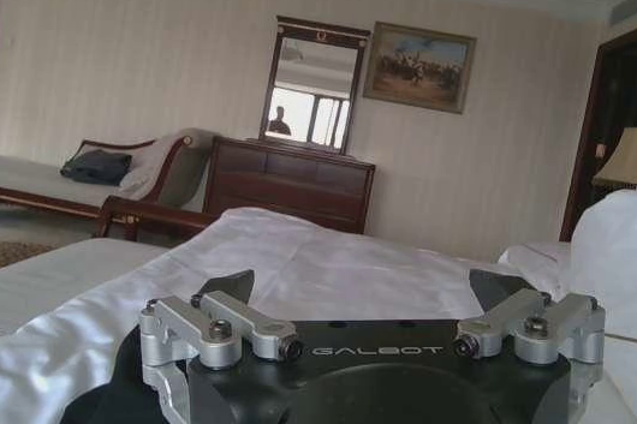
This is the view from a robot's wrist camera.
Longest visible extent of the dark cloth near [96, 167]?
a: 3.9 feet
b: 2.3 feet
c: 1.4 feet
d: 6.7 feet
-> c
